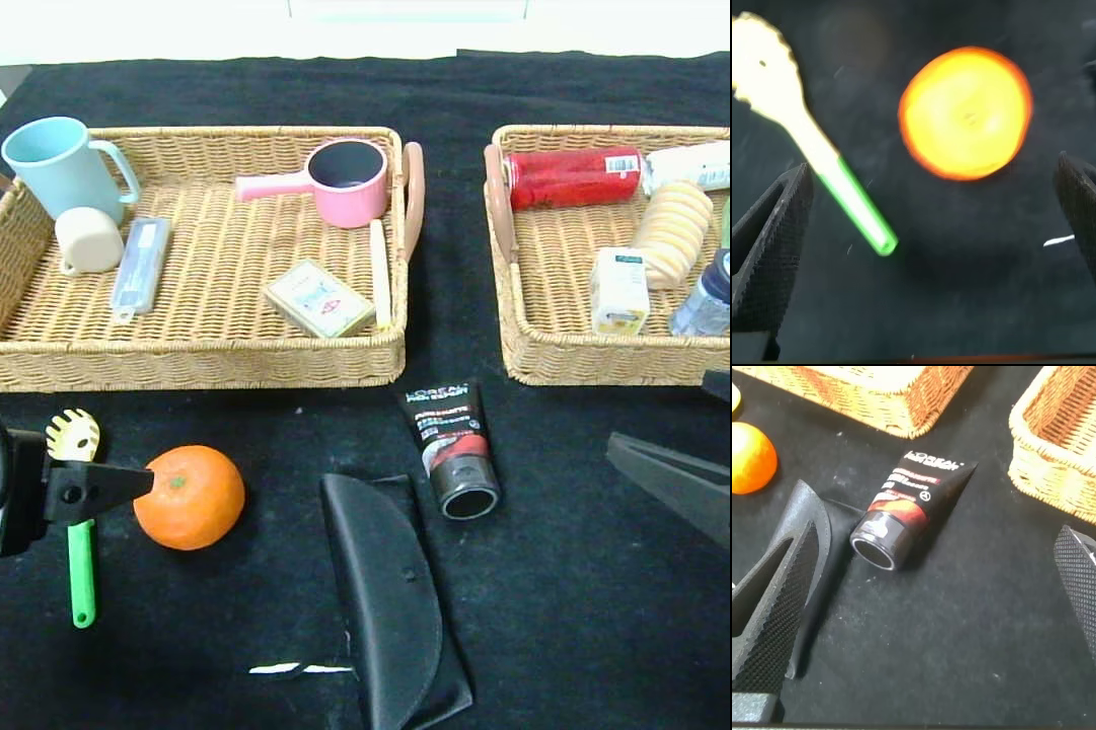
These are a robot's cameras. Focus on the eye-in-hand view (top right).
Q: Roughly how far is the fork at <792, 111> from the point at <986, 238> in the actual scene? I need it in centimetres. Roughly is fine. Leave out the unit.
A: 16
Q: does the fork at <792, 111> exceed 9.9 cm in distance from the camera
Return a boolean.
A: true
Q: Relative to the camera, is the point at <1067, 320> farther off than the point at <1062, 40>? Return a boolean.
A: true
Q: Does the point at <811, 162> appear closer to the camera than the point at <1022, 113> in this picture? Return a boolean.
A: false
